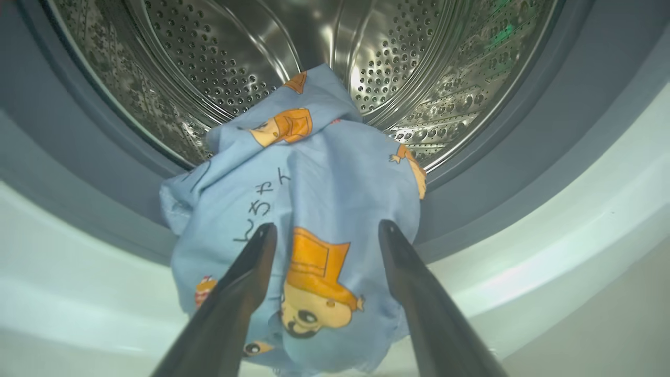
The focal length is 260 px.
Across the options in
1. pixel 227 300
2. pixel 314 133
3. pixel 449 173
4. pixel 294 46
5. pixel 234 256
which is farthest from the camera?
pixel 294 46

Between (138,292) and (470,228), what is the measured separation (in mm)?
215

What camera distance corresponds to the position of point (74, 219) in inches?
4.63

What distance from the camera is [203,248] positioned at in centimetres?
11.5

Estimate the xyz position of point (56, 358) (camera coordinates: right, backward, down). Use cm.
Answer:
(-19.0, -16.3, 12.2)

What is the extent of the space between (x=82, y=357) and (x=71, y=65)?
188 mm

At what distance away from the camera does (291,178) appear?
0.128 meters

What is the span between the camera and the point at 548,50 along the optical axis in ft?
0.532

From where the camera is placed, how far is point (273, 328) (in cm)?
11.2

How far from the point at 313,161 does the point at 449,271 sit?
14.9 centimetres

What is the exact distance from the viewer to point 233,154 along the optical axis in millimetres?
128

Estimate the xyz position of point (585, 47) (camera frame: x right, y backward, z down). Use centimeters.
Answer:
(14.1, -13.6, -7.4)

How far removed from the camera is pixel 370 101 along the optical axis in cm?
47.2

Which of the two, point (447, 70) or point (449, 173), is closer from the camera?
point (449, 173)

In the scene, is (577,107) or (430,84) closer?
(577,107)

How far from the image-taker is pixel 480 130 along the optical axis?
0.206 m

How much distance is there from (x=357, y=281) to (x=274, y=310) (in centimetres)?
3.8
